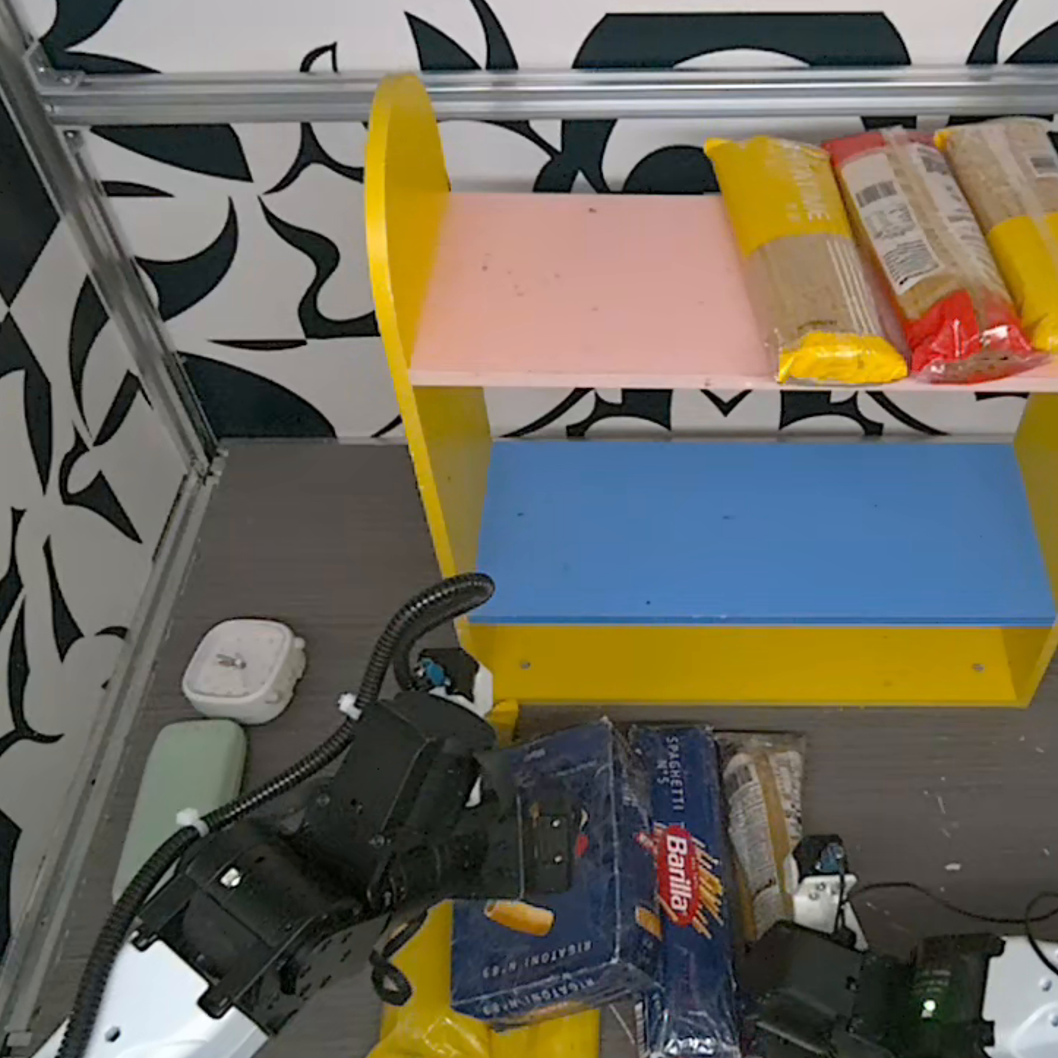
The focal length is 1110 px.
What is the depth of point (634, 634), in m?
1.059
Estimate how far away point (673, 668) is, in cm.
103.4
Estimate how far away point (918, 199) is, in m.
0.777
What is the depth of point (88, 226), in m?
1.023
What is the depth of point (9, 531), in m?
0.943
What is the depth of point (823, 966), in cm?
63.8
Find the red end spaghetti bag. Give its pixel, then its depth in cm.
(934, 258), 72.9 cm
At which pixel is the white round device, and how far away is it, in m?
(239, 669), 1.001 m
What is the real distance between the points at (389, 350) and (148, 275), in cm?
56.7
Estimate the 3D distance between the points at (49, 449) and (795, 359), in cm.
72.8
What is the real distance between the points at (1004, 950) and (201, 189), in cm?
94.1
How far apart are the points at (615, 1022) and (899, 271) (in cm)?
58.7
